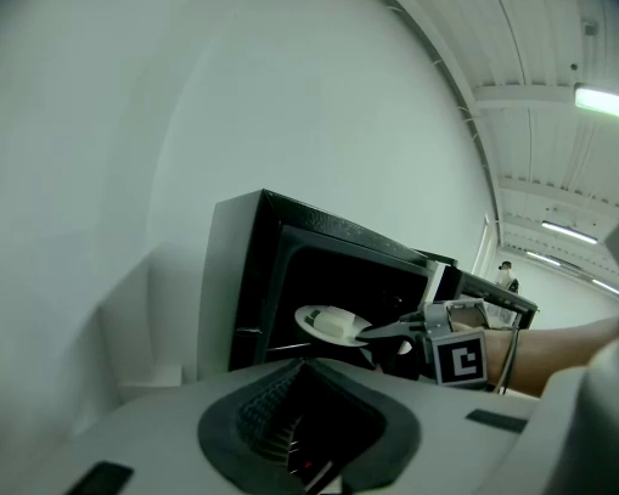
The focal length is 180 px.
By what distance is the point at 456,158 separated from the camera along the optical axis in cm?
123.5

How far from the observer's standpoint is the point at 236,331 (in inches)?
5.03

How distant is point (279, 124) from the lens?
0.571 m

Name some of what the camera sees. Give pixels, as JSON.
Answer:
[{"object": "white ribbed ceiling", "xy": [524, 69]}, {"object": "white plate", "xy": [303, 316]}]

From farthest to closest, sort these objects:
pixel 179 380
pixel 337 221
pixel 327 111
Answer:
pixel 327 111 → pixel 179 380 → pixel 337 221

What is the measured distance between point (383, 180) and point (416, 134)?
440 mm

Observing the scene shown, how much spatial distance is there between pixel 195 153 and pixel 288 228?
1.696 feet

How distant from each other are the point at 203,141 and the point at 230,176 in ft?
0.433

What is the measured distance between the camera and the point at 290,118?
23.01 inches

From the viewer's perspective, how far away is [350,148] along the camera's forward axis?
2.421 feet

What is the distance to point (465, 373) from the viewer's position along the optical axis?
12.0 cm

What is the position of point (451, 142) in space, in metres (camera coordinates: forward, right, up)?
(1.162, 1.106, 0.853)

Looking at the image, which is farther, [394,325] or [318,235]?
[394,325]

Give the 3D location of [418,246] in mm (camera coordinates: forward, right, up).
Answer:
(1148, 741, 22)

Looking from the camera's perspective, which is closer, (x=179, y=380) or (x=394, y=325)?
(x=394, y=325)

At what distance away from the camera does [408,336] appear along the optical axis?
21.0 cm

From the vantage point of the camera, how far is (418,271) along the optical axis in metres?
0.285

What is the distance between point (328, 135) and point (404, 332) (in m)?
0.723
